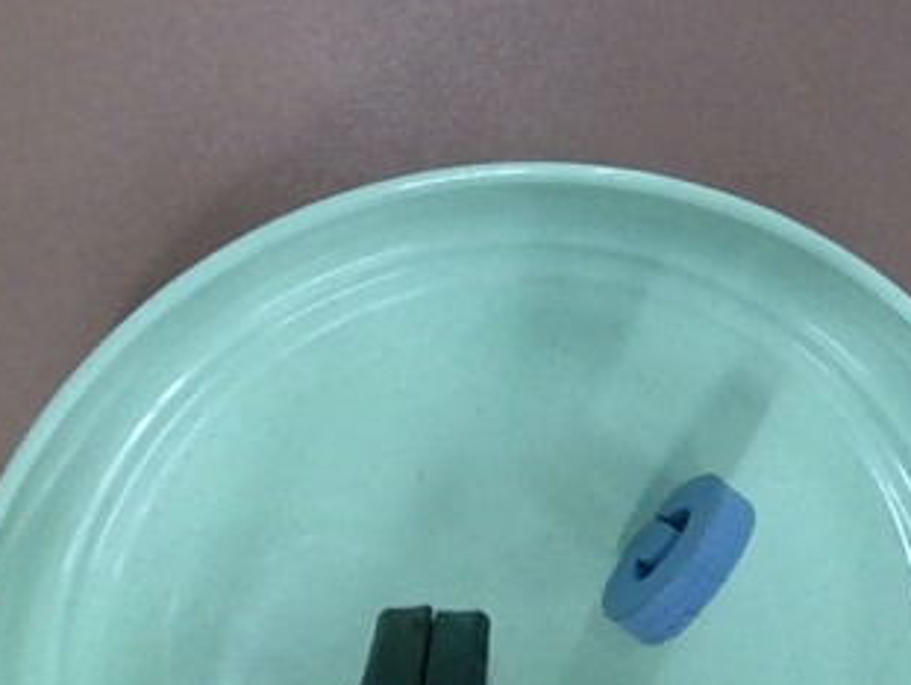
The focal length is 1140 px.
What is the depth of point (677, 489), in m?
0.212
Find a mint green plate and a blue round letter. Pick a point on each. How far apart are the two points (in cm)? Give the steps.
Mint green plate: at (295, 404), depth: about 20.6 cm
Blue round letter: at (677, 560), depth: about 19.4 cm
Gap across the image: about 7.2 cm
Depth gap = 20.6 - 19.4 = 1.2 cm
Total distance = sqrt(gap across the image^2 + depth gap^2) = sqrt(7.2^2 + 1.2^2) = 7.3 cm
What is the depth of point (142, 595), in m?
0.206
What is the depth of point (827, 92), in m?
0.211
